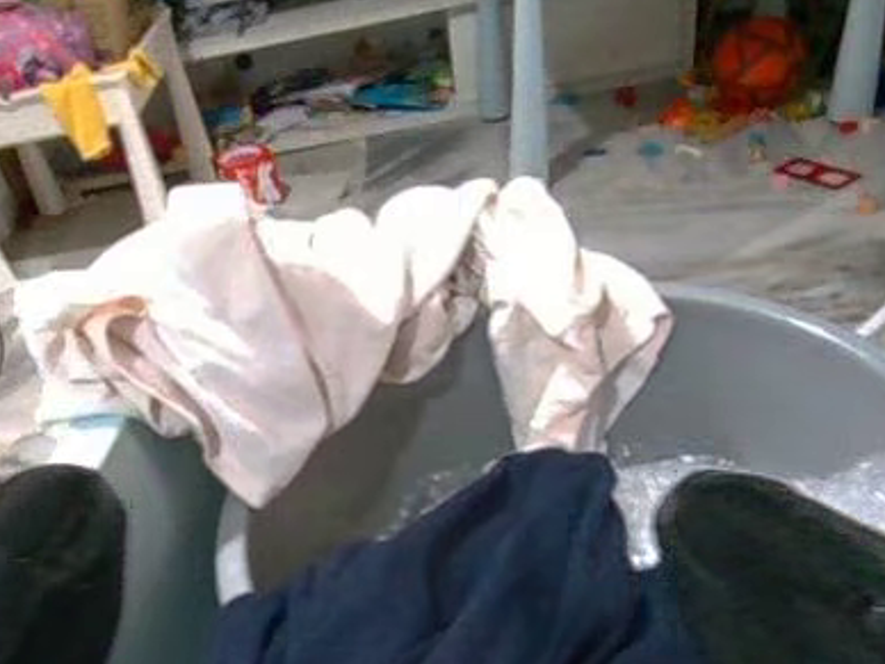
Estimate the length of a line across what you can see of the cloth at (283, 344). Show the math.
True span ≈ 31.6 cm
Opposite edges: (29, 349), (665, 338)
Apparent span = √((665 - 29)² + (349 - 338)²) = 636 px
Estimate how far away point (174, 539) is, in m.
0.418
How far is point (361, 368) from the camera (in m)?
0.447
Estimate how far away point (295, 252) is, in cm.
42.1
